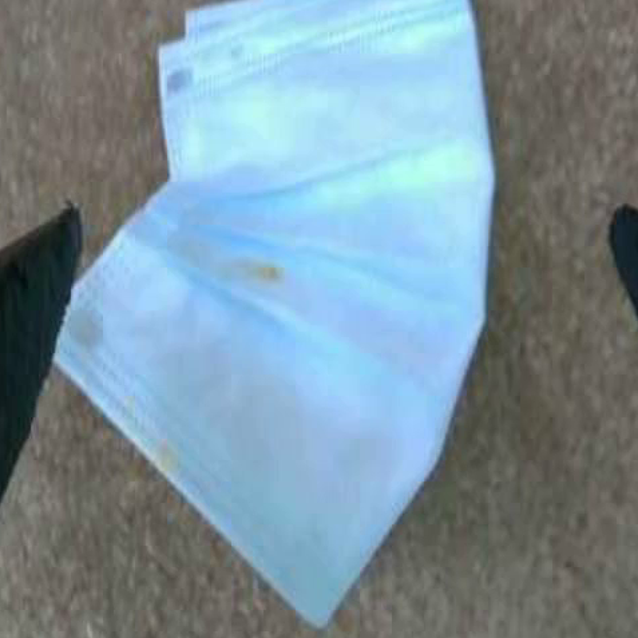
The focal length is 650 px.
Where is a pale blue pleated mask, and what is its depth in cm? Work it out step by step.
Position in the image: (276, 324)
Edge pixels: (150, 202), (482, 322)
Apparent size = sqrt((482 - 150)^2 + (322 - 202)^2) = 353 px
Physical size ≈ 8.9 cm
Depth = focal length * physical size / apparent size = 650 * 8.9 / 353 = 16.4 cm
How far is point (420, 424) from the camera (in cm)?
15.2
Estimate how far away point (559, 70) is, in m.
0.169
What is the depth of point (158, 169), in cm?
19.4
